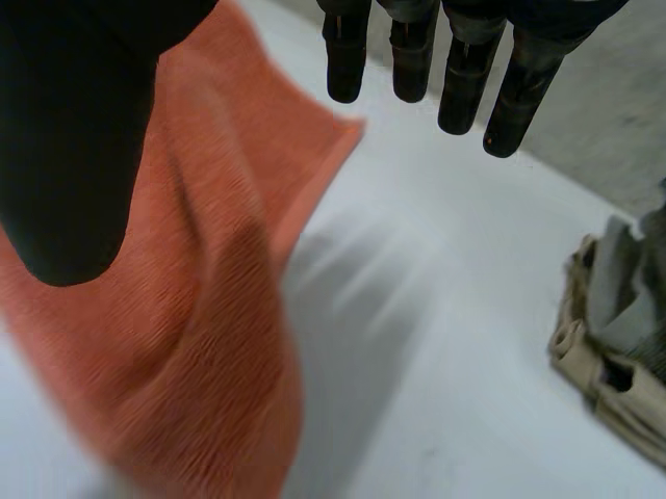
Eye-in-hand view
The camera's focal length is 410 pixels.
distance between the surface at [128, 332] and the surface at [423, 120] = 47 cm
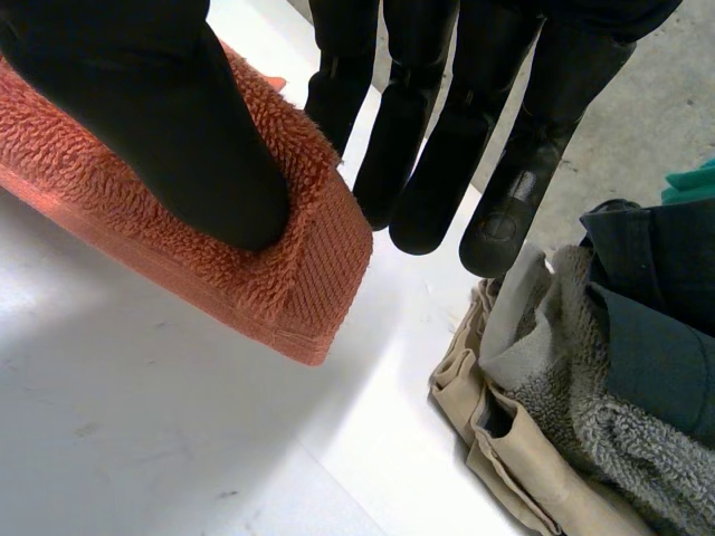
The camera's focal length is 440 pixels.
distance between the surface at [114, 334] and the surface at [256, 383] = 5 cm
